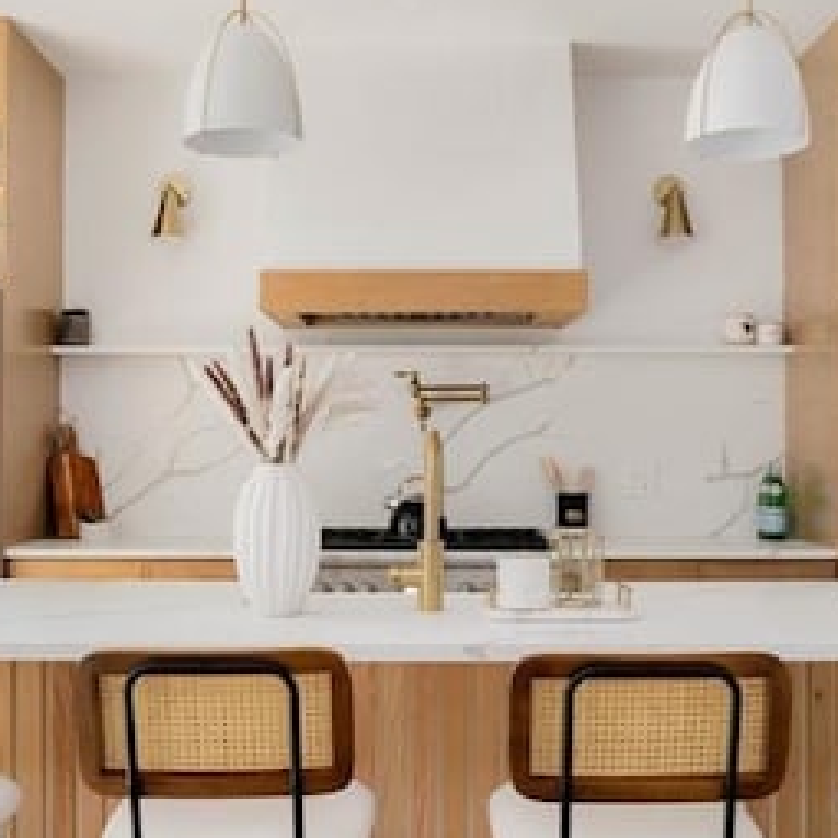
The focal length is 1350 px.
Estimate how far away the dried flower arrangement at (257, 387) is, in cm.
240.8
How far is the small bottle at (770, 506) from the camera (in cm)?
468.8
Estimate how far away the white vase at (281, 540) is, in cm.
238.7
